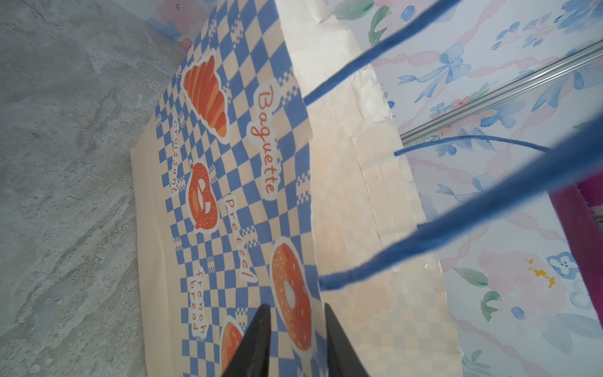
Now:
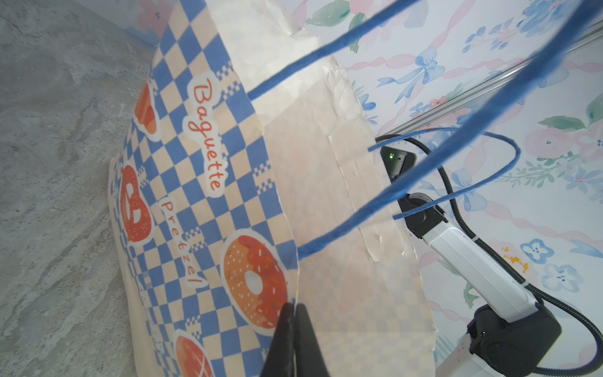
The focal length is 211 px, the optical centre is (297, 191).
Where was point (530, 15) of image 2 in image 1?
[570, 11]
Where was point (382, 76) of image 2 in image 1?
[404, 73]
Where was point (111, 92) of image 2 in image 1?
[130, 82]
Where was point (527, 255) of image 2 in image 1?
[554, 269]
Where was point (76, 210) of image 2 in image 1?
[92, 199]
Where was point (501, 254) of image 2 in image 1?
[524, 266]
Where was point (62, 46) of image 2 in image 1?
[85, 36]
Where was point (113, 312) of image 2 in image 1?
[124, 304]
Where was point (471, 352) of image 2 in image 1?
moved
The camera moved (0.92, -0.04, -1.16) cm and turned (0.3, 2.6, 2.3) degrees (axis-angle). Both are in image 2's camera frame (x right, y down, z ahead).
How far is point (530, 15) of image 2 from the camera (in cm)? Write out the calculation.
In image 1: (570, 11)
Lens distortion: small, but non-square pixels can throw off triangulation
Depth ≈ 53.3 cm
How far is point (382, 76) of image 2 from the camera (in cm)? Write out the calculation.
In image 1: (404, 73)
Lens distortion: small, but non-square pixels can throw off triangulation
Depth ≈ 61.8 cm
